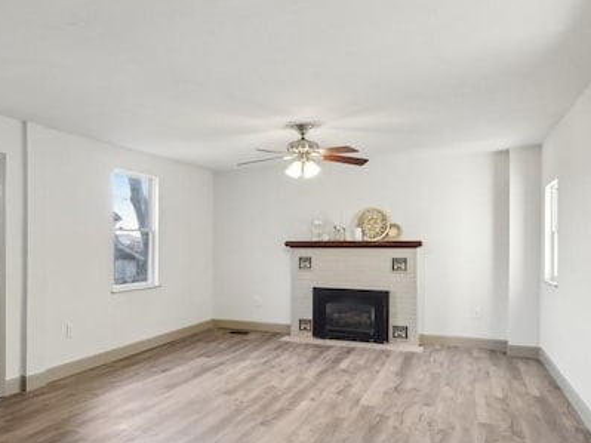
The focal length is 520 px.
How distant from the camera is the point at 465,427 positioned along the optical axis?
3.82 meters

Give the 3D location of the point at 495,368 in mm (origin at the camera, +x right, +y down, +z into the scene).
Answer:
(2007, 1500, 5646)

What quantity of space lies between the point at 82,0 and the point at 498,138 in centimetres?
451

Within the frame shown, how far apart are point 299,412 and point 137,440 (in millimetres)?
1268

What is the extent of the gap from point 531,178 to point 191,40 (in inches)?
183

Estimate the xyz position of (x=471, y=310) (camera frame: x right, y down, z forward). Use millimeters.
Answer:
(2105, 1084, 6698)

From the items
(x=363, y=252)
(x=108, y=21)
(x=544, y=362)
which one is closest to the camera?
(x=108, y=21)

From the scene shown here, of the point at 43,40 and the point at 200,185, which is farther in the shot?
the point at 200,185

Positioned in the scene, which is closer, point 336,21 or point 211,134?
point 336,21

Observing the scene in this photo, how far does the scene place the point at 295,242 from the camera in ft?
23.7

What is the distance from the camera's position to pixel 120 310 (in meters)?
5.62

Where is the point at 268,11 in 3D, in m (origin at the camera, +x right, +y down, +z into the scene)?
(-0.13, -0.98, 2.46)

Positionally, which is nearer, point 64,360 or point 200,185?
point 64,360

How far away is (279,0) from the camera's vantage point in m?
2.36

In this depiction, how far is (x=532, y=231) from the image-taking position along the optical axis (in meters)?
6.18

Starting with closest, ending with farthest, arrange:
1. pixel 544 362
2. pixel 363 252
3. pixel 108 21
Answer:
pixel 108 21 < pixel 544 362 < pixel 363 252

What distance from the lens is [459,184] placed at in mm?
6773

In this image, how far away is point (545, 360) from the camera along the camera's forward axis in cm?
571

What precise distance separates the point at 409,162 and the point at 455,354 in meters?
2.41

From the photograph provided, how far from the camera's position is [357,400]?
434 centimetres

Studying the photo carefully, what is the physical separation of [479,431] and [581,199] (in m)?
1.80

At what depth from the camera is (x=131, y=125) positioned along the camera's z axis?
462 centimetres

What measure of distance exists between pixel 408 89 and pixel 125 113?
221 cm
